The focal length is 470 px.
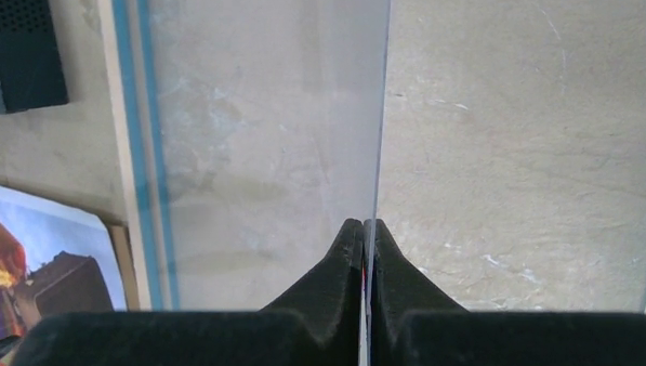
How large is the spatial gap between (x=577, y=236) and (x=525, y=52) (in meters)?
0.08

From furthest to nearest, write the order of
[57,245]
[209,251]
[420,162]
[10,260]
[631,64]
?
[10,260] → [57,245] → [209,251] → [420,162] → [631,64]

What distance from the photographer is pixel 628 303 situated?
0.19 m

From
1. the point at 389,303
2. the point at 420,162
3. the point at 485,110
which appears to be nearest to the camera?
the point at 389,303

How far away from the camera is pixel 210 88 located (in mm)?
293

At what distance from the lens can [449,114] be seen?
0.693ft

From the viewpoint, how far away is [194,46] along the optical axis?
291mm

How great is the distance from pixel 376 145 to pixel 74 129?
10.69 inches

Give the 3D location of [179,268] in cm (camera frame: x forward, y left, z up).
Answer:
(36.0, 10.5, -6.3)

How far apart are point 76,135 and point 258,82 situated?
0.654 feet

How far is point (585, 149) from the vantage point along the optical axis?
0.18 meters

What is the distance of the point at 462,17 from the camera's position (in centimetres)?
19.6

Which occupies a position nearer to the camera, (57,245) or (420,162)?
(420,162)

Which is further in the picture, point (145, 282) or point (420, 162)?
point (145, 282)

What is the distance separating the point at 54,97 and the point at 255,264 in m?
0.21

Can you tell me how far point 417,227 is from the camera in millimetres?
237

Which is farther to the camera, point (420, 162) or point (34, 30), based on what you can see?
point (34, 30)

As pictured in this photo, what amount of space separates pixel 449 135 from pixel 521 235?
0.06 m

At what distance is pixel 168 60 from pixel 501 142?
8.45 inches

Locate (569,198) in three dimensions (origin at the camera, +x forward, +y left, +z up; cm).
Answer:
(19.0, -10.5, -0.7)

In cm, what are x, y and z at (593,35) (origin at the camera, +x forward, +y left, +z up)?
(16.9, -10.4, 5.7)

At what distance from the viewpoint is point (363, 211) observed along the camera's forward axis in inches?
9.97

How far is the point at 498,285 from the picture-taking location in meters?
0.22
